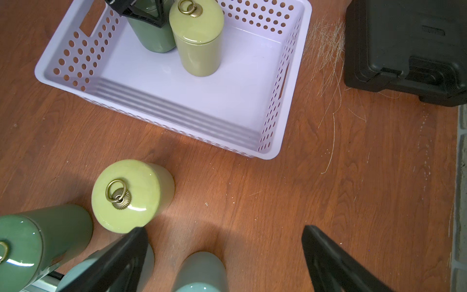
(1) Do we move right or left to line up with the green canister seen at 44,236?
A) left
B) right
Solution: A)
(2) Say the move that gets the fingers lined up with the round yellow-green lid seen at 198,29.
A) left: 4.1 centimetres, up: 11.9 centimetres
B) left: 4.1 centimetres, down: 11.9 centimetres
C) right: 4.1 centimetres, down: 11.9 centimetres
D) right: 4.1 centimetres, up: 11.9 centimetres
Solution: A)
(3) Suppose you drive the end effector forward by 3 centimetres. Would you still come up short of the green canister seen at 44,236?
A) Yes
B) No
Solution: A)
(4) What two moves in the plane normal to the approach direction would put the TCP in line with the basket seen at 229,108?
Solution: Right: 0.3 centimetres, up: 0.6 centimetres.
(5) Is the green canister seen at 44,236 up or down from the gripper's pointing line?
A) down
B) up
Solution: A)
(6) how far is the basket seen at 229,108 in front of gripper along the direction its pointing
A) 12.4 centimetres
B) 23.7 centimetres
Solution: B)
